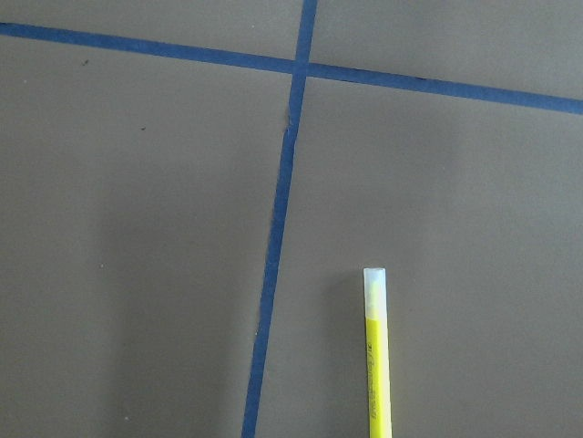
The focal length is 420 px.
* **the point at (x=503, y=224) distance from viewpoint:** 314 mm
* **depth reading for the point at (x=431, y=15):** 311 mm
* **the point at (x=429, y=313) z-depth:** 315 mm
